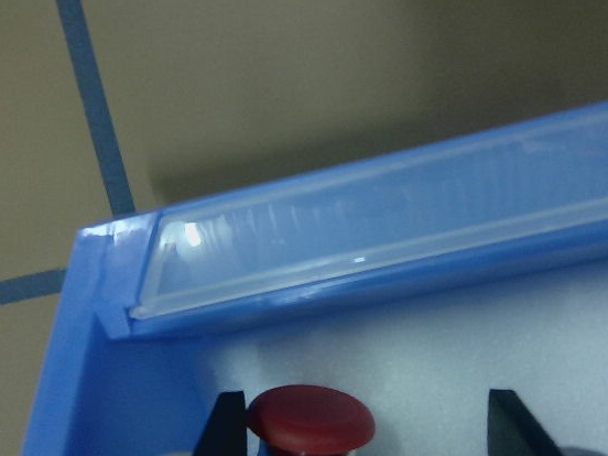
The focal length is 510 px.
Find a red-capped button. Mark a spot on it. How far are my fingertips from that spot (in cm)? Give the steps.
Where the fingertips would meet: at (364, 412), depth ≈ 16.0 cm
Red-capped button: at (311, 423), depth ≈ 14.0 cm
Forward = object depth - fingertip depth = 14.0 - 16.0 = -2.0 cm
Right of the fingertips ≈ -1.6 cm
Down from the fingertips ≈ -0.5 cm
Total distance = √(forward² + right² + down²) = √((-2.0)² + (-1.6)² + (-0.5)²) = 2.6 cm
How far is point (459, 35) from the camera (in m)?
0.181
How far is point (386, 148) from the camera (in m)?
0.189
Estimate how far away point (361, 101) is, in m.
0.187
